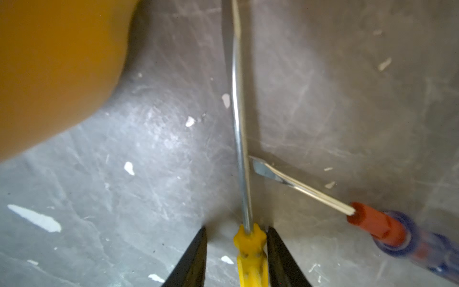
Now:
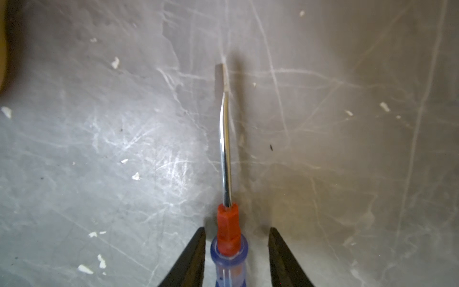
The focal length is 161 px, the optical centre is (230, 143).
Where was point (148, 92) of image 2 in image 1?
[401, 105]
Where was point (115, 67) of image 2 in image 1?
[384, 68]
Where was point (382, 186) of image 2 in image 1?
out of view
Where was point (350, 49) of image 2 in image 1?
out of view
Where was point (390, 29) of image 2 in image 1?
out of view
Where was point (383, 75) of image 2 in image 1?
out of view
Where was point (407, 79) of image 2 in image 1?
out of view
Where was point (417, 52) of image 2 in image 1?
out of view
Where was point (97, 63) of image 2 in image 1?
[365, 59]
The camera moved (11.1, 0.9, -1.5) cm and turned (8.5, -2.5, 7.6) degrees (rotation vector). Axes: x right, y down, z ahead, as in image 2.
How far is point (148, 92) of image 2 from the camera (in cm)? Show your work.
Match in image 1: (401, 105)
Lens distortion: small
With the camera's turn undone = (401, 105) rotated by (-8.5, 2.5, -7.6) degrees = (405, 105)
Shift in x = 405 − 148 = 257 px
Pixels from centre = 405 − 230 = 175 px
Depth = (focal length × move right − pixels from centre × move ahead) / shift = (161 × 11.1 − 175 × (-1.5)) / 257 = (1787.1 − (-262.5)) / 257 = 2049.6 / 257 = 8.0 cm
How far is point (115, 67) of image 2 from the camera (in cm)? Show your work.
Match in image 1: (384, 68)
Lens distortion: small, but non-square pixels can throw off triangulation
Depth ≈ 7.6 cm
